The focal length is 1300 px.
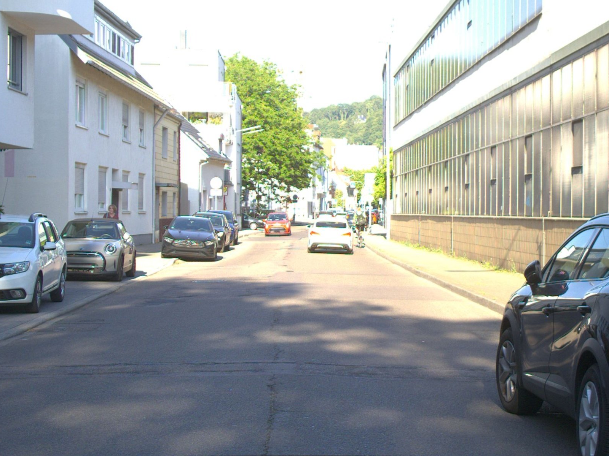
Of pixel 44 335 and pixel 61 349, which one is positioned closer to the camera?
pixel 61 349

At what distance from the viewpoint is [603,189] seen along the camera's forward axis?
2374 centimetres

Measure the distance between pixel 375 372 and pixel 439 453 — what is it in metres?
4.20

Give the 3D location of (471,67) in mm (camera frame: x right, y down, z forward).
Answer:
(5442, -5194, 42546)

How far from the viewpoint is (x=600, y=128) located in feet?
79.9

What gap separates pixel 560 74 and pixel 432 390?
56.9ft

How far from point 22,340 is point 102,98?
27773 mm

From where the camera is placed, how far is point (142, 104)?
5180cm

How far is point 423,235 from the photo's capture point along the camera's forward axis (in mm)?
56535

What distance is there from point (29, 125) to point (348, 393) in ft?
79.0

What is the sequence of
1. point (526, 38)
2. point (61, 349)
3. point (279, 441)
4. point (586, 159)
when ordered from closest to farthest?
point (279, 441) < point (61, 349) < point (586, 159) < point (526, 38)

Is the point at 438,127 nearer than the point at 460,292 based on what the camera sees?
No

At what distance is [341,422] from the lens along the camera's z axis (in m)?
9.50

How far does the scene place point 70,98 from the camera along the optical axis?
4028 cm

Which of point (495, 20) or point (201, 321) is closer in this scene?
point (201, 321)

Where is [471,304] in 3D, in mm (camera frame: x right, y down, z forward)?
(2935, 1334, 22987)

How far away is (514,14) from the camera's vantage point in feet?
113

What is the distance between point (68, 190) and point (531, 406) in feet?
104

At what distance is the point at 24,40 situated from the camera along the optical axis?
3373 centimetres

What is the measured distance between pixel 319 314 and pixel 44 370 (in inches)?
282

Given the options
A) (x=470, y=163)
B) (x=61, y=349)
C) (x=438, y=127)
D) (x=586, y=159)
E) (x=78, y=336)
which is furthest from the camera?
(x=438, y=127)

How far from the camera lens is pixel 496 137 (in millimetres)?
36585

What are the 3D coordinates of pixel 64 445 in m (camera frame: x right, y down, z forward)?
(-1.59, 1.43, 8.61)
